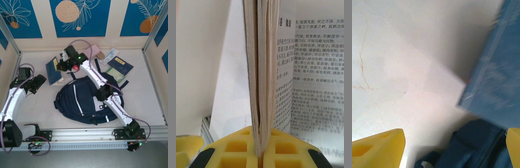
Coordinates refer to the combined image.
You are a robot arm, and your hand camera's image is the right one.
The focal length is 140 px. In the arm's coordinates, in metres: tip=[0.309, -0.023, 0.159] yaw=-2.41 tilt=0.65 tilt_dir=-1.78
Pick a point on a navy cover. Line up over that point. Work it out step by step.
Navy cover: pixel (516, 70)
Spot straight below the gripper: (409, 98)
Gap right in the picture ≈ 0.105 m
Gap up in the picture ≈ 0.040 m
Picture right, in the arm's axes = (cos(yaw), sin(yaw)) = (cos(-2.41), sin(-2.41)) = (-0.744, -0.668)
Picture up, in the arm's axes = (-sin(yaw), cos(yaw)) = (0.668, -0.744)
Move = gap right × picture right + gap up × picture up = 0.105 × (-0.744, -0.668) + 0.040 × (0.668, -0.744) = (-0.051, -0.100) m
Target = tip + move = (0.309, -0.023) + (-0.051, -0.100) = (0.258, -0.123) m
Distance to move = √((-0.051)² + (-0.100)²) = 0.112 m
Already lined up (within 0.02 m)? 0.112 ≥ 0.02, so no
